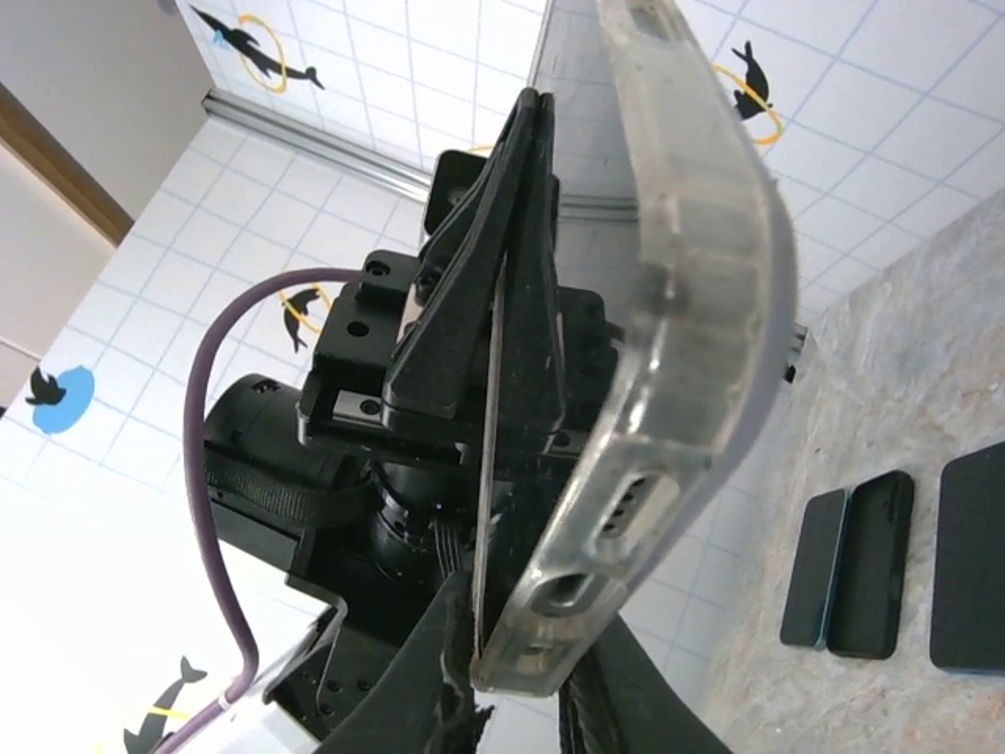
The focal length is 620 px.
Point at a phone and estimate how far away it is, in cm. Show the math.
Position in the image: (811, 588)
Opposite edges: (801, 646), (827, 492)
Size in pixels = √((827 - 801)² + (646 - 492)²) = 156 px
True size ≈ 14.5 cm
Distance = focal length · true size / size in pixels = 620 · 14.5 / 156 = 57.6 cm
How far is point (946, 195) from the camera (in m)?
0.588
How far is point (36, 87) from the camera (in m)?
1.634
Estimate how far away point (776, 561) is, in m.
0.660
